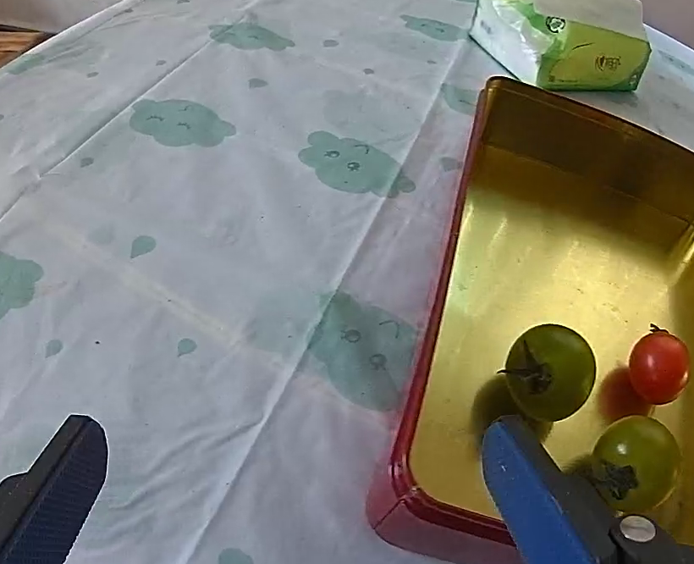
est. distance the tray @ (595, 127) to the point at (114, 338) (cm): 27
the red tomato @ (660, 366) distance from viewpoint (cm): 19
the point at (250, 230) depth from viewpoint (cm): 24
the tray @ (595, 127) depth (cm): 27
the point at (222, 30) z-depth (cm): 37
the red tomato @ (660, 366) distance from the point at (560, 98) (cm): 16
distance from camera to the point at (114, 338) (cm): 20
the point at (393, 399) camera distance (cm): 20
